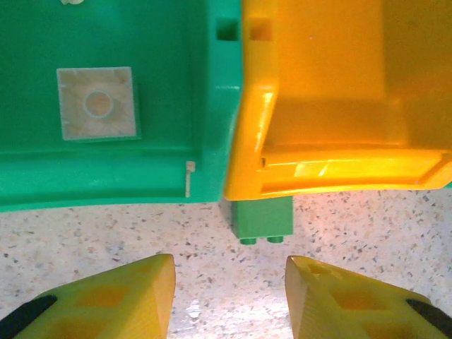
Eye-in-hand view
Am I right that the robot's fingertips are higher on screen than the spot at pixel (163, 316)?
Yes.
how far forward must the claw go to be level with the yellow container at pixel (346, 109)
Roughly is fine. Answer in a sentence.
The gripper's remaining advance to be level with the yellow container at pixel (346, 109) is 0.10 m.
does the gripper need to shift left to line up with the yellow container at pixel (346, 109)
no
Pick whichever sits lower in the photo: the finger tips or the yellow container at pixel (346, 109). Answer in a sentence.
The finger tips are lower in the photo.
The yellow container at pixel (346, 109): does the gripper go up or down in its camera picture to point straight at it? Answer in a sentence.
To line up on the yellow container at pixel (346, 109), the camera view shows the gripper should go up.
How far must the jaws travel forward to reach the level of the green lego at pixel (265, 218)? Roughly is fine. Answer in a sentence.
Along where the gripper points, the separation between its tips and the green lego at pixel (265, 218) is 0.05 m.
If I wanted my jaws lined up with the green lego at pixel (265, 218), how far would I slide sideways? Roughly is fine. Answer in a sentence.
The arm's lateral step to align the jaws with the green lego at pixel (265, 218) is 0.02 m to the right.
